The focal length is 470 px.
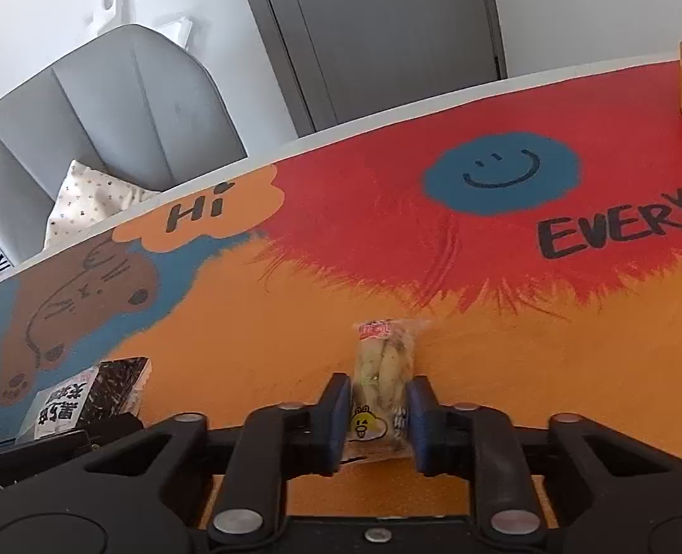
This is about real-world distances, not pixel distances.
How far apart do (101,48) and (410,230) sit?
768mm

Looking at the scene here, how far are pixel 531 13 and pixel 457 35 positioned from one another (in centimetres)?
39.3

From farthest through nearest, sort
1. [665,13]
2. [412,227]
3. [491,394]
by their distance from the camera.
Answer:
[665,13] → [412,227] → [491,394]

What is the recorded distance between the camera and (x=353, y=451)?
0.133m

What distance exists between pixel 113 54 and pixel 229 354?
743 millimetres

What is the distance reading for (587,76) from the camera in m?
0.329

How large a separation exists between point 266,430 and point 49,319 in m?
0.295

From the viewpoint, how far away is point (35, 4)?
1.304 m

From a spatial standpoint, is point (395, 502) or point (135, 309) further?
point (135, 309)

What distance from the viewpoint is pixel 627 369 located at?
0.146 meters

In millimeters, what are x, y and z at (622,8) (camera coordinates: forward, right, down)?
(779, 607, -596)

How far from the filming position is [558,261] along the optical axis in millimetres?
195

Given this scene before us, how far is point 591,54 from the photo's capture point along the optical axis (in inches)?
39.33

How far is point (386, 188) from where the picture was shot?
28.2cm

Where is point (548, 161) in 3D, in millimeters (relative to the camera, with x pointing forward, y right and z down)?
(254, 122, -68)

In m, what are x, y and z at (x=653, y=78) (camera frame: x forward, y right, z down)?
(0.300, 0.254, -0.164)

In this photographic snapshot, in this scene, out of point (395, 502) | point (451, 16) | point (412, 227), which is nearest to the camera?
point (395, 502)

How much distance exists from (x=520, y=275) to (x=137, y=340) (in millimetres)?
204

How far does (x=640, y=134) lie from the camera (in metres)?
0.248

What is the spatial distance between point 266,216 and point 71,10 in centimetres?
172.6

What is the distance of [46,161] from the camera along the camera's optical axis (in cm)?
68.3

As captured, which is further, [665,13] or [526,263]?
[665,13]
